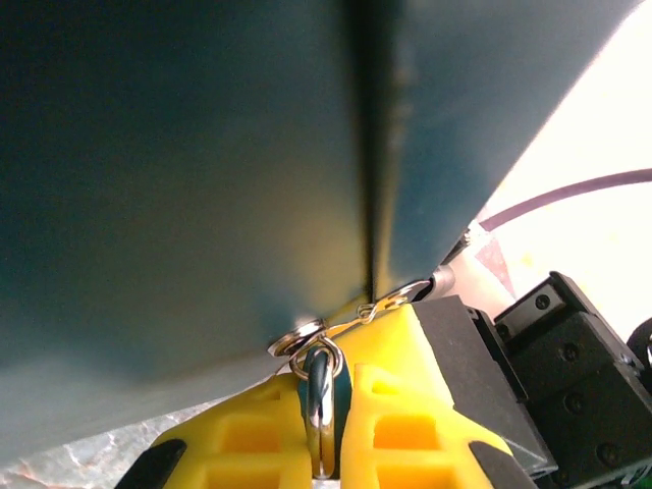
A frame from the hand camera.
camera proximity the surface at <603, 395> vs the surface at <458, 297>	surface at <603, 395>
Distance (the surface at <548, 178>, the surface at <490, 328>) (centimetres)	61.2
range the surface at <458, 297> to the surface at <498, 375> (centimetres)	3.1
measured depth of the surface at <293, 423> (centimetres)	6.9
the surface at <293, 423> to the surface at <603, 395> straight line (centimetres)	10.5
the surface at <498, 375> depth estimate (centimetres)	12.4
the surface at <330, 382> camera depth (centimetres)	7.4
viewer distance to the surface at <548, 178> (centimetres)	65.8
